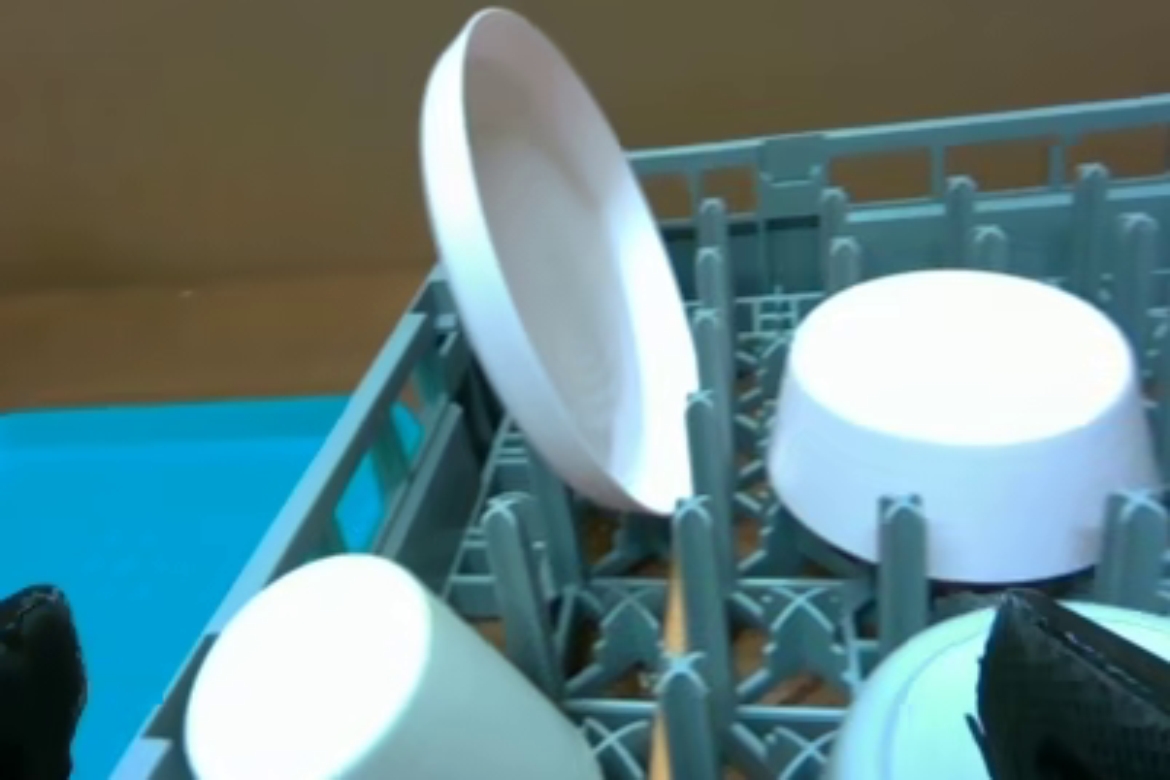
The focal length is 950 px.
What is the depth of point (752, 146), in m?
0.47
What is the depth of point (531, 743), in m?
0.21
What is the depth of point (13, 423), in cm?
53.2
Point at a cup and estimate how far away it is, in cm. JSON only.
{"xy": [368, 691], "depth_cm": 17.9}
